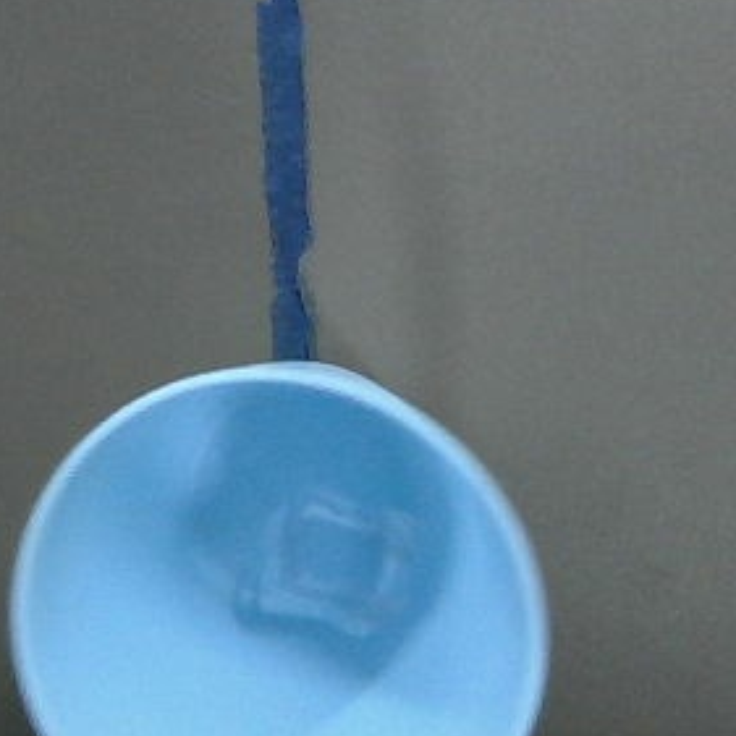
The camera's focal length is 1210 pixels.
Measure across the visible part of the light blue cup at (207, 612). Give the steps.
Physical span ≈ 8.2 cm
Endpoints: (11, 612), (543, 612)
Span in the image = 543 − 11 = 532 px
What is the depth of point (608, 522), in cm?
25.6
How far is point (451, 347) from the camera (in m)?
0.256
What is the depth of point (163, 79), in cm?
25.6
